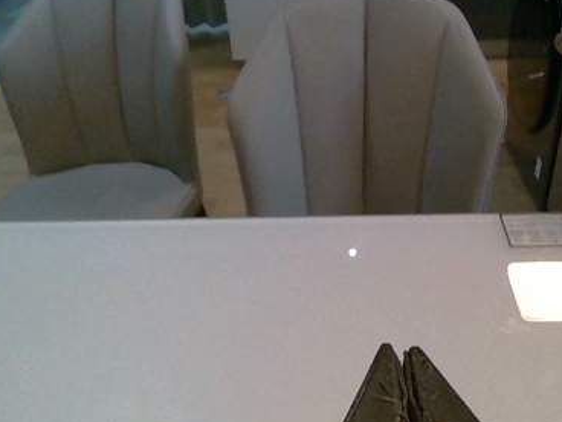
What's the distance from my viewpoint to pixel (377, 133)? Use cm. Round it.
That's 108 cm.
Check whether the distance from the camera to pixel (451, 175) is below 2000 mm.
yes
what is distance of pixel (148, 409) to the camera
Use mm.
555 mm.
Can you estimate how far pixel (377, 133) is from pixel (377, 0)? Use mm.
Estimated: 223 mm.
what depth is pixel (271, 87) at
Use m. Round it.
Roughly 1.02 m from the viewpoint.
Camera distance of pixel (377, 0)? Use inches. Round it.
Around 40 in.
